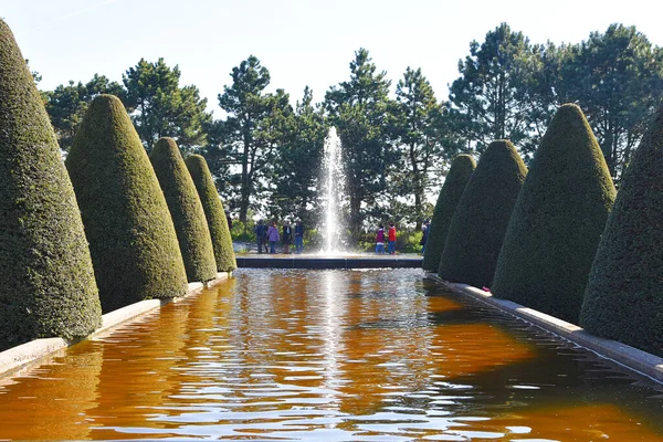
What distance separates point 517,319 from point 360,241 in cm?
3930

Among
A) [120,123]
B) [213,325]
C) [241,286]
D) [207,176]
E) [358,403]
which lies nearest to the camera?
[358,403]

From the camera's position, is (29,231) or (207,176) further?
(207,176)

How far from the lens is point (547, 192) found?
14.0 metres

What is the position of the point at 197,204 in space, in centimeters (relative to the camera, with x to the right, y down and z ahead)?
(-309, -37, 2047)

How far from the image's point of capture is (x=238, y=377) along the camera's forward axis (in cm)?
814

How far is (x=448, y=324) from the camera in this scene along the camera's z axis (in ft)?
41.1

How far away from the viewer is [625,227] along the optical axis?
9.65 metres

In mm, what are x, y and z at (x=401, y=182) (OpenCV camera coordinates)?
(4362, -2370, 55219)

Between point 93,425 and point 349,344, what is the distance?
4758 mm

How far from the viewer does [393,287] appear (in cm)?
2055

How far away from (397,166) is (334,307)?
41613 millimetres

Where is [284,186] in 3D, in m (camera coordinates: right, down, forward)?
(-2.87, -2.13, 54.31)

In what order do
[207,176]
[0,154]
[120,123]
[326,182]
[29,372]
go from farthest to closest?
1. [326,182]
2. [207,176]
3. [120,123]
4. [0,154]
5. [29,372]

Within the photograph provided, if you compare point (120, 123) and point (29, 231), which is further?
point (120, 123)

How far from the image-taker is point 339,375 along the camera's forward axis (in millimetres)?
8289

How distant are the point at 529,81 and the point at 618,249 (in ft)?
149

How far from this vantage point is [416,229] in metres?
56.3

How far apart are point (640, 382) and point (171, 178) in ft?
46.0

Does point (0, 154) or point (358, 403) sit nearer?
point (358, 403)

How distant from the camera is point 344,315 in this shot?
13.9 metres

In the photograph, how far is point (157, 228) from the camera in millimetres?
15148

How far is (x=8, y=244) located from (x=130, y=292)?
5.43m
